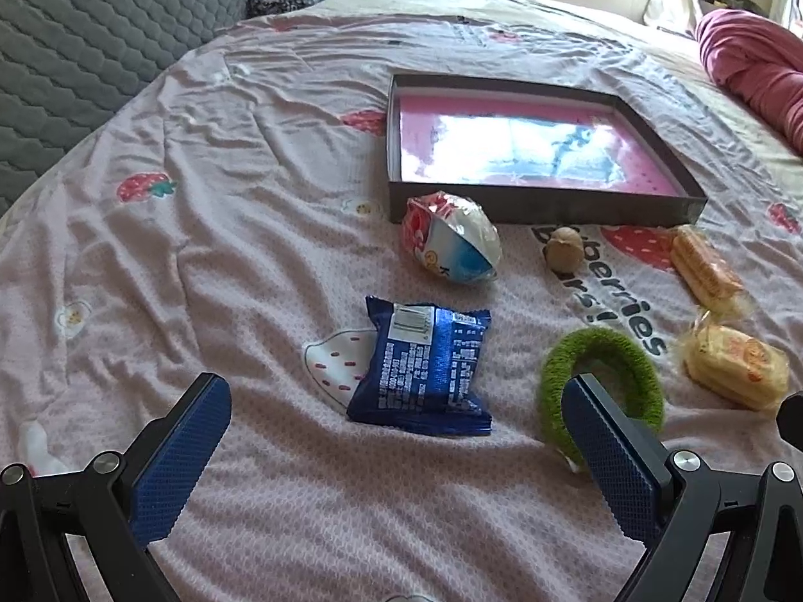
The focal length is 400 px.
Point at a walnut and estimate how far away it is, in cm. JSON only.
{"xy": [564, 248], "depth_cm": 25.7}
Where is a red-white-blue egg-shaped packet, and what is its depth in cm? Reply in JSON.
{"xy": [453, 240], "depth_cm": 23.1}
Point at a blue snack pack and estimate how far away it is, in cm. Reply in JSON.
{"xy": [421, 368], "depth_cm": 18.6}
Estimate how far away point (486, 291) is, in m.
0.252
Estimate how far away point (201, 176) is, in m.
0.336
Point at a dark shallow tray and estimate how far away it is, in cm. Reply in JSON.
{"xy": [541, 206], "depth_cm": 29.7}
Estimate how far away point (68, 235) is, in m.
0.262
